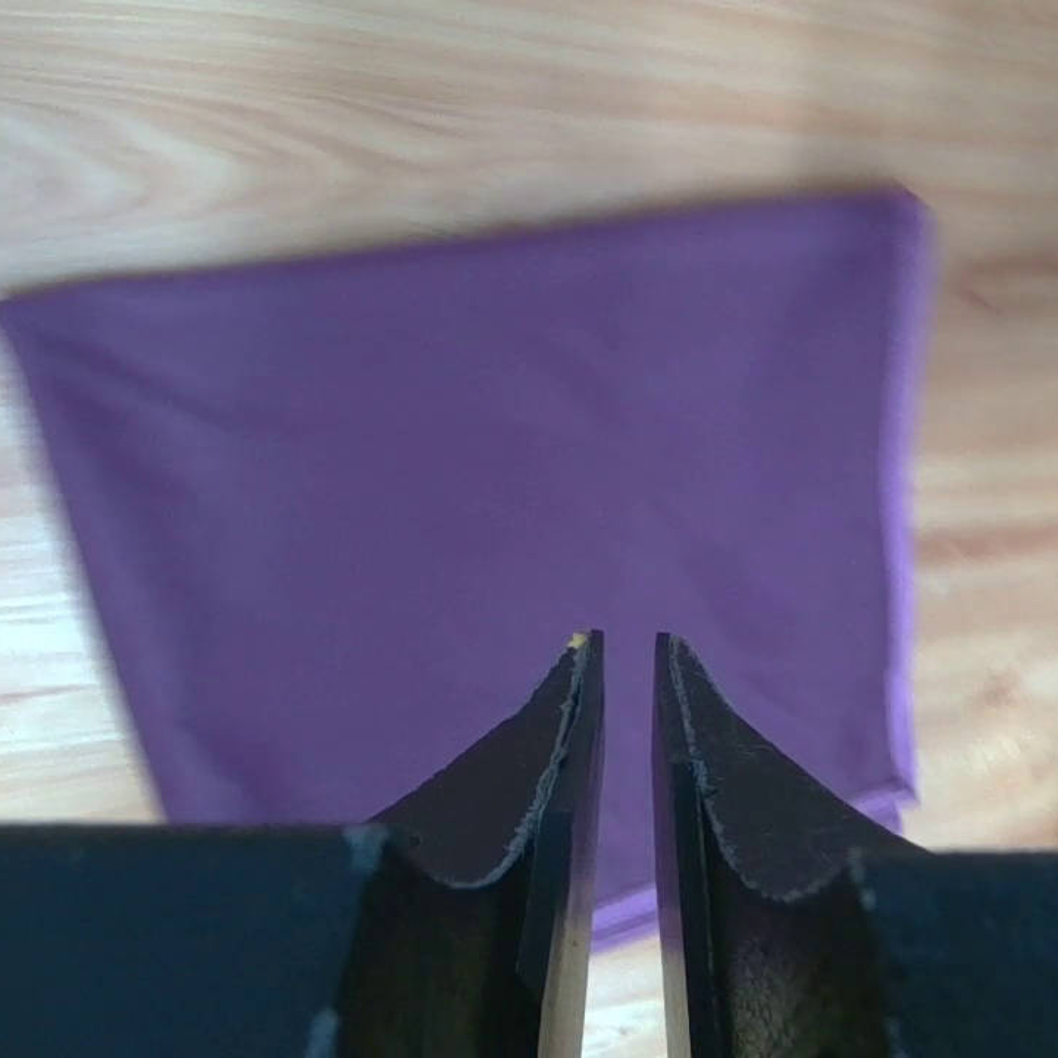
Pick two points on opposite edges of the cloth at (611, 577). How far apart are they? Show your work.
Real size ≈ 25.4 cm
Endpoints: (106, 639), (908, 542)
Size in the image = √((908 - 106)² + (639 - 542)²) = 808 px
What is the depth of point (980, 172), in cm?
30.5
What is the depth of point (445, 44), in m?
0.24
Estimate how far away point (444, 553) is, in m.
0.28
